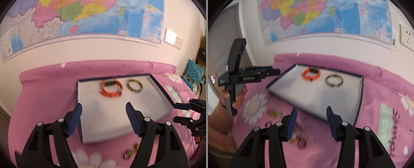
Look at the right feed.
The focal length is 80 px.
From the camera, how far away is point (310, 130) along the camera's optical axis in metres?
0.16

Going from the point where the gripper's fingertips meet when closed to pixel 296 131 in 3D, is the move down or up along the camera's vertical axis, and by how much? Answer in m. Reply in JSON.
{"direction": "down", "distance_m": 0.059}

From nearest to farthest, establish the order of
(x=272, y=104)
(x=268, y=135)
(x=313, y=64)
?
1. (x=268, y=135)
2. (x=272, y=104)
3. (x=313, y=64)

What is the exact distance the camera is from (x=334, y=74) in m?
0.28

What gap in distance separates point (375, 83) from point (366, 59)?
0.361 feet

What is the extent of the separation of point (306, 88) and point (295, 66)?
15.9 centimetres

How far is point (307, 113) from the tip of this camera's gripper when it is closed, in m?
0.07

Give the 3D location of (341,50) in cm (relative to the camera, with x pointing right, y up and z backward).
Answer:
(13.2, 17.0, -29.7)

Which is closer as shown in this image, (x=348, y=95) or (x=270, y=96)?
(x=348, y=95)

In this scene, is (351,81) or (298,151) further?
(351,81)

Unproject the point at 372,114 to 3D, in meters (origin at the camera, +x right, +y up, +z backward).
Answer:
(0.159, -0.064, -0.151)

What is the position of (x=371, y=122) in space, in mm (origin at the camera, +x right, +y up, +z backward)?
(146, -80, -138)

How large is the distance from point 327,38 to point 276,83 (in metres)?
0.29

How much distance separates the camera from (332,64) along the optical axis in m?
0.34

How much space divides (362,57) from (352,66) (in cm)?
6.0

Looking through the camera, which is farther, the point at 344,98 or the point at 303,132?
the point at 344,98

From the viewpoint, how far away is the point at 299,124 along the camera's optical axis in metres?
0.17

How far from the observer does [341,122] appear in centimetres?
7.8

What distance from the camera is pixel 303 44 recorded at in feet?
1.27

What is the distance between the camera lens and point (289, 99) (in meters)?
0.24

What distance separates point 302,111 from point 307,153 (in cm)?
10.7

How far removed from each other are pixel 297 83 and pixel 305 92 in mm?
60

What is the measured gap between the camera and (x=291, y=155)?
11.7 cm

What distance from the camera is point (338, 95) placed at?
0.22 m

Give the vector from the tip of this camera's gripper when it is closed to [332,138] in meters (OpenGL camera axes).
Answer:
(0.042, -0.066, -0.008)

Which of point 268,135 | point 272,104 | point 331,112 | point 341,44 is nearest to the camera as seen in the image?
point 268,135

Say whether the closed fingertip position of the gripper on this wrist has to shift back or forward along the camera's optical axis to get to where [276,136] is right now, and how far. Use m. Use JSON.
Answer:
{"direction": "back", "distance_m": 0.074}
